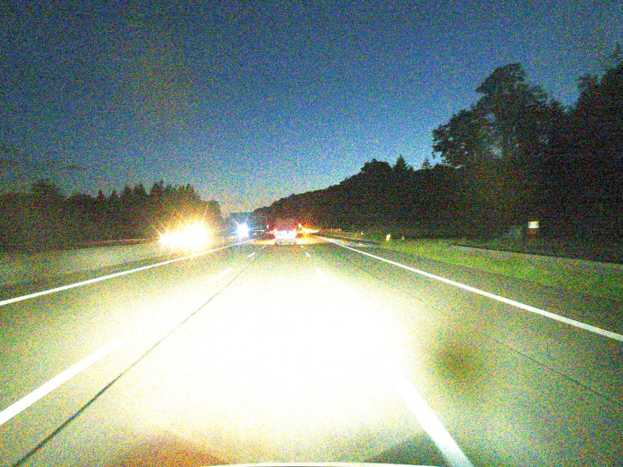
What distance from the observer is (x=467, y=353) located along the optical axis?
27.2 ft

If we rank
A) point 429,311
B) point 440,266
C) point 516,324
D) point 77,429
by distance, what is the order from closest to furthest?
point 77,429 → point 516,324 → point 429,311 → point 440,266

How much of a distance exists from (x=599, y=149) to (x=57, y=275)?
6778 centimetres

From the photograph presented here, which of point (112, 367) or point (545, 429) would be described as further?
point (112, 367)

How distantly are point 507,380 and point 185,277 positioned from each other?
1547cm

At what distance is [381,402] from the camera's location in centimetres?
582

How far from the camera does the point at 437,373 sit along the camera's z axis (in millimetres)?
7169

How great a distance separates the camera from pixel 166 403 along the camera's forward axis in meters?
5.65

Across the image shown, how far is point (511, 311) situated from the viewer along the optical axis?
1279 centimetres

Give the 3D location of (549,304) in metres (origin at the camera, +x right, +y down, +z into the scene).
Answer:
(5.24, 1.49, 14.04)

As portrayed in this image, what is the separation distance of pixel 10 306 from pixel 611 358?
11.0 m

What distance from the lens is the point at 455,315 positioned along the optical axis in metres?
12.1

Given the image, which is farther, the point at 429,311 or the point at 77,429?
the point at 429,311

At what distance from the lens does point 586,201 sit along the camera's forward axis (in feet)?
182

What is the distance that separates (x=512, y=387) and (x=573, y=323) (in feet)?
17.1

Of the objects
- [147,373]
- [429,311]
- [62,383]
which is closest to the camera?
[62,383]

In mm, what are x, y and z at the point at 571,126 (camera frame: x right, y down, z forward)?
(31342, -12378, 76932)

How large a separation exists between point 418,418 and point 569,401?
164 cm

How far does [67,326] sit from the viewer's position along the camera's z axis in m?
10.1

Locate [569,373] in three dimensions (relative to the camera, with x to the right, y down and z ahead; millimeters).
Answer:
(2903, 1497, 7177)

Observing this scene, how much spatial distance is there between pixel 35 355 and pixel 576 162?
2975 inches

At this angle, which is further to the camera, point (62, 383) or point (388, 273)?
point (388, 273)

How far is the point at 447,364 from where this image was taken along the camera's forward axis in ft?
24.7
